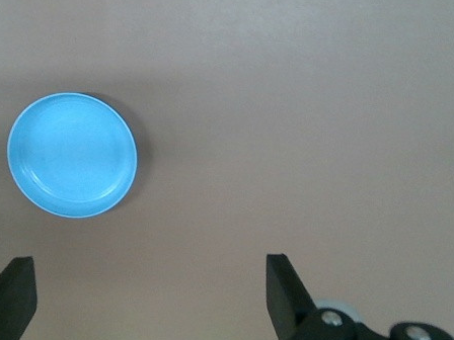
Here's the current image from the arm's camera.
The real-world width of the light-blue plate at (71, 147) is close to 0.196m.
